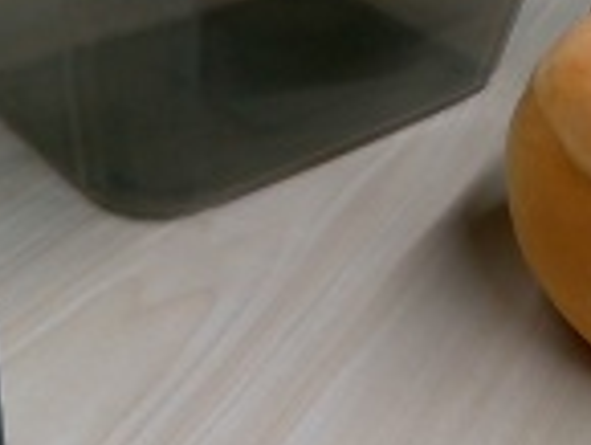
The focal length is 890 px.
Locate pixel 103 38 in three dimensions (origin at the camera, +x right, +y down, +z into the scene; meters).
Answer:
(-0.054, -0.051, 0.254)

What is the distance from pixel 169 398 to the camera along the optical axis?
0.234 meters

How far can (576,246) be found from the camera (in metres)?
0.221

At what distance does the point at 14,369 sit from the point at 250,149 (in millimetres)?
106

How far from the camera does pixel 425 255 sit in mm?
292

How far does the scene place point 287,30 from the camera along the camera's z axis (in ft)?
0.896

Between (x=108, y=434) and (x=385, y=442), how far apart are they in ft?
0.235

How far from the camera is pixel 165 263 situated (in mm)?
278

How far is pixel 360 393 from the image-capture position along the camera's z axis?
0.789ft

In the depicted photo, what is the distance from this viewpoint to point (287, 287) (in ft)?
0.895

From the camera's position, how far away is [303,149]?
1.032 ft

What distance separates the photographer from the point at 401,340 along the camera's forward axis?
0.258 m

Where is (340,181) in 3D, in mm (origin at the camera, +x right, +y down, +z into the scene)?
(16, -14, 320)

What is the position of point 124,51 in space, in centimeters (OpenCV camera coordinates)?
(-4.8, -4.8, 25.4)

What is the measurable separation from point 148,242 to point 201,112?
0.047m

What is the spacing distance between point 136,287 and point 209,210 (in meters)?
0.045

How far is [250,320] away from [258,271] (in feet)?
0.072

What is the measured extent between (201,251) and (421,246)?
0.073 metres
